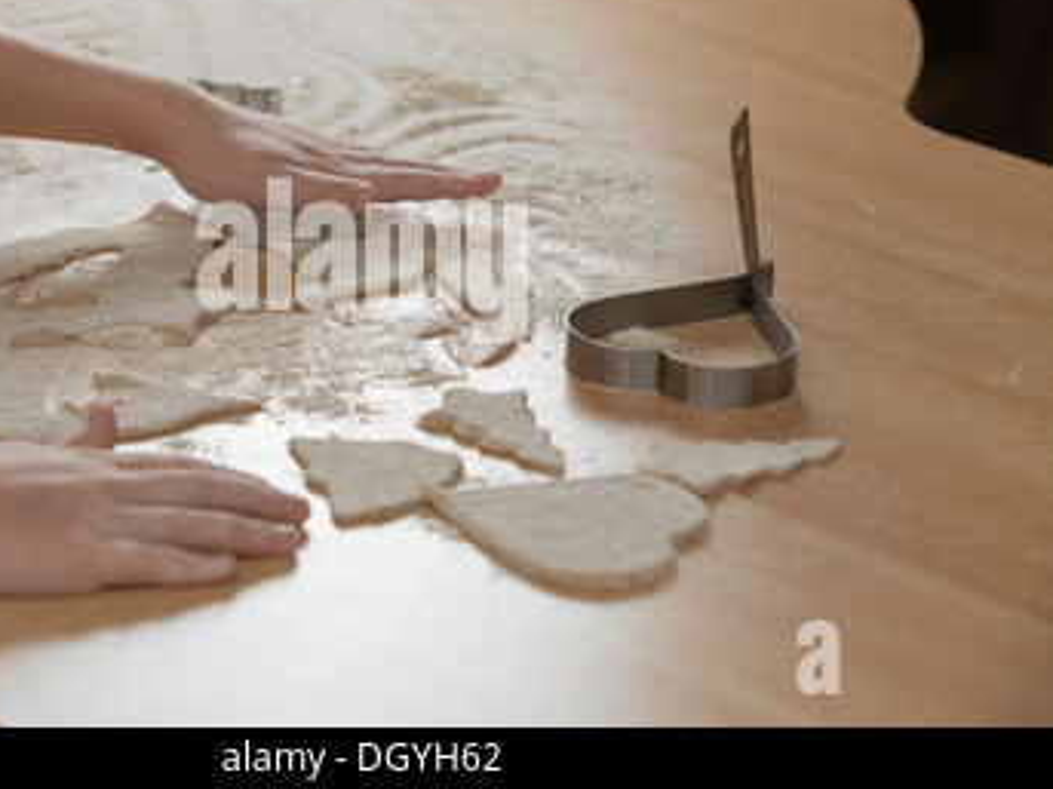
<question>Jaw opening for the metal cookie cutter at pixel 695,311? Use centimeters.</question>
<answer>7.3 cm</answer>
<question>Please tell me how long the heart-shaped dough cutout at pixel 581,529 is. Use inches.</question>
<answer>3.8 in</answer>
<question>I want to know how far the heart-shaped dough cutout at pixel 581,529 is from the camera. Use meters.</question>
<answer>0.965 m</answer>
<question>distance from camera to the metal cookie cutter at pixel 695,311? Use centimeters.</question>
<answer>112.5 cm</answer>
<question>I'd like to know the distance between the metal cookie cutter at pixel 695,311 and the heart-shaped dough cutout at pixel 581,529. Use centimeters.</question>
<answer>18.6 cm</answer>
